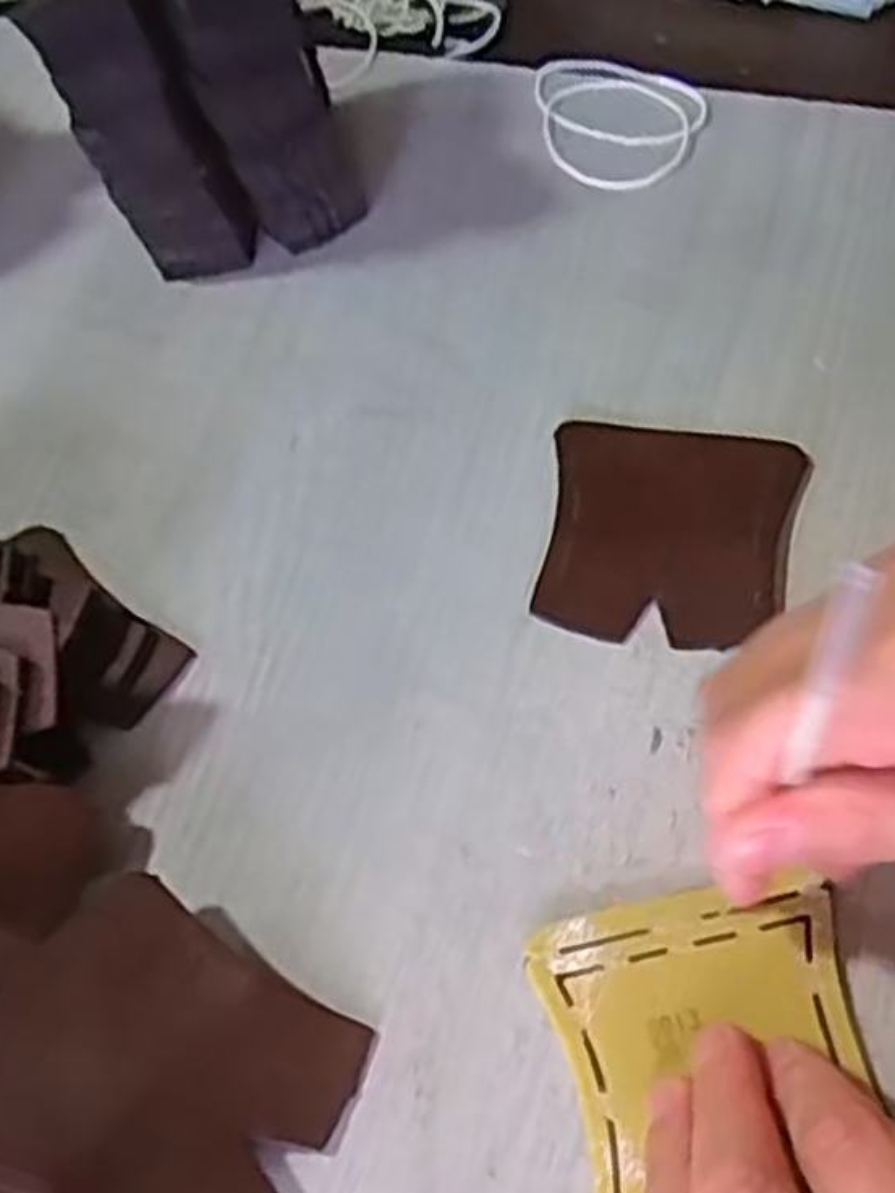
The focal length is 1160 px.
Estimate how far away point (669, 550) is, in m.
0.343
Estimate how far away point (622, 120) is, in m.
0.429
